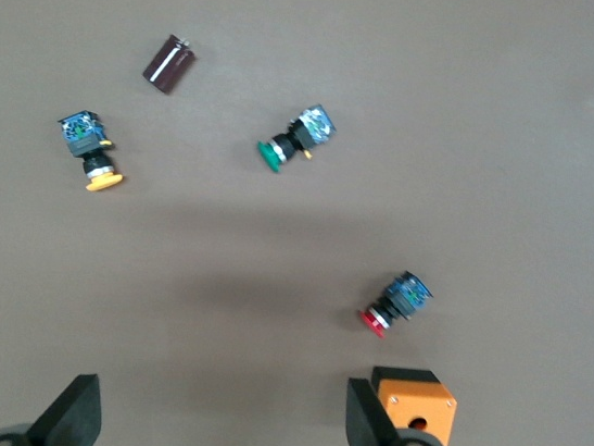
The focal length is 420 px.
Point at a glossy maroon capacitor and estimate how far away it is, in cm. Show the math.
Pixel: (176, 57)
Opposite edges: (155, 85), (186, 42)
Size in the image = √((186 - 155)² + (85 - 42)²) = 53 px
Physical size ≈ 5.3 cm
Distance from the camera = focal length × physical size / size in the image = 420 × 5.3 / 53 = 42.0 cm
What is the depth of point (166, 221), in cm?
48.0
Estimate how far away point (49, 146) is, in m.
0.461
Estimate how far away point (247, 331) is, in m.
0.509
